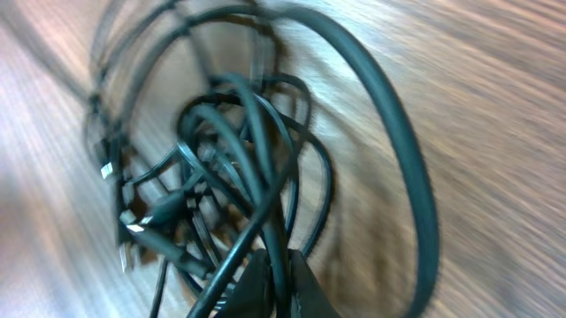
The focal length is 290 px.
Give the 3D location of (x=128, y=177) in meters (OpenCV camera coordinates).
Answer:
(-0.091, 0.011, 0.171)

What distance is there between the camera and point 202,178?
13.0 centimetres

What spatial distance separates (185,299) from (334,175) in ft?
0.32

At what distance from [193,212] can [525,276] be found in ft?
0.41

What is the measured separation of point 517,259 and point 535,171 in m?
0.03

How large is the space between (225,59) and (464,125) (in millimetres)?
114

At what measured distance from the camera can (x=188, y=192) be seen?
0.13m

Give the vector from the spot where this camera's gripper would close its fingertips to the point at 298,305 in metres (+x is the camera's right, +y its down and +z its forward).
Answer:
(0.004, -0.004, -0.034)

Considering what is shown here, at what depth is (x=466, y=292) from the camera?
0.311 ft

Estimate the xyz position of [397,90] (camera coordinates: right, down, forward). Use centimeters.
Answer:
(4.6, -2.7, 11.3)

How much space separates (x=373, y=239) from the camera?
0.11m

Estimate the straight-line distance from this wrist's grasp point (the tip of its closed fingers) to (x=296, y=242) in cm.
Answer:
2.8

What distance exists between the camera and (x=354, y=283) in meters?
0.11

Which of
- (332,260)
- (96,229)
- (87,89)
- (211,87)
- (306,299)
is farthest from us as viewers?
(87,89)

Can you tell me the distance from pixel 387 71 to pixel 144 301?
167 mm

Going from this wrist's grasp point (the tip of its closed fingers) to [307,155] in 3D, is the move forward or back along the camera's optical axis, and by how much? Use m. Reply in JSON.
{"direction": "forward", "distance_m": 0.030}

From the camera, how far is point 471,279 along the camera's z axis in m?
0.10

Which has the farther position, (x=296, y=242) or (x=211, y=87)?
(x=211, y=87)

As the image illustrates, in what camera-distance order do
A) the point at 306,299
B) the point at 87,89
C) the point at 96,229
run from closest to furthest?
the point at 306,299 → the point at 96,229 → the point at 87,89

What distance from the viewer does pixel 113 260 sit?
0.551 feet

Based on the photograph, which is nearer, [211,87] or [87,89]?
[211,87]

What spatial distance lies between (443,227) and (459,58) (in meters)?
0.06

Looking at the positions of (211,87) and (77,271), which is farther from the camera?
(77,271)

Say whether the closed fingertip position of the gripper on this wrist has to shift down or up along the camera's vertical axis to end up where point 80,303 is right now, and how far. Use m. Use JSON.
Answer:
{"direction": "down", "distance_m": 0.056}

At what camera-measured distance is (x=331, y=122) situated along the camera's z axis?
0.401 feet

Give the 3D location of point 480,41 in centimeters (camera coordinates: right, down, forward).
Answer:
(7.2, -4.2, 10.2)

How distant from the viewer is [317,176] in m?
0.12
